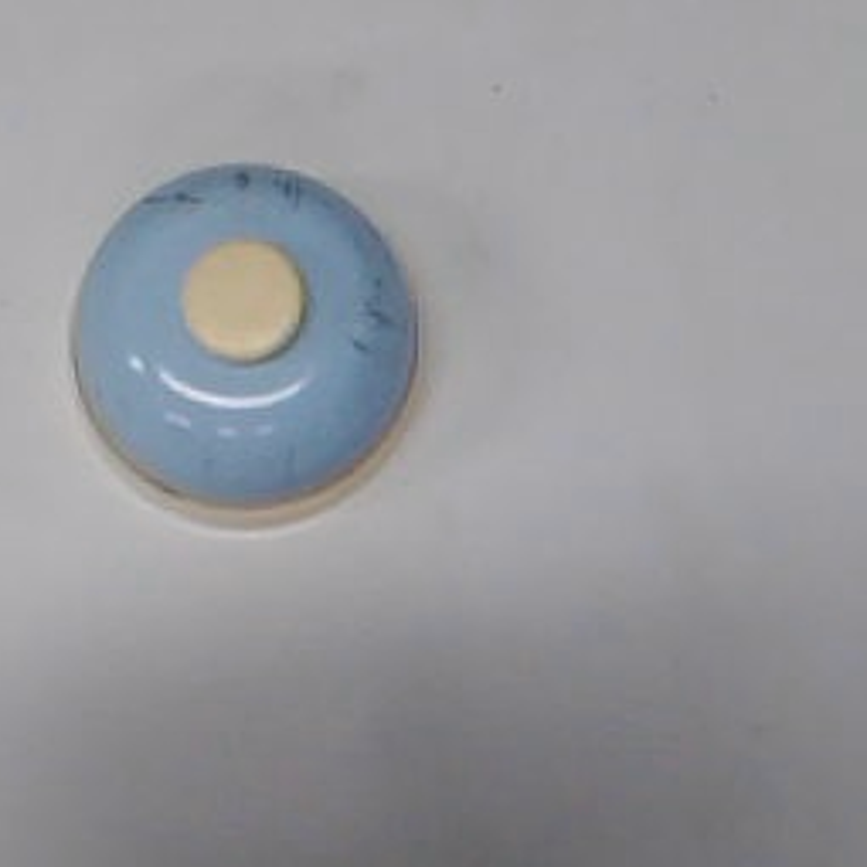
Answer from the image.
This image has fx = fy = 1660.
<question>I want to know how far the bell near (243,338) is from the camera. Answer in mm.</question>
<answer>269 mm</answer>
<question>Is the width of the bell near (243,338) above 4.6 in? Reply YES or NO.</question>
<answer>NO</answer>
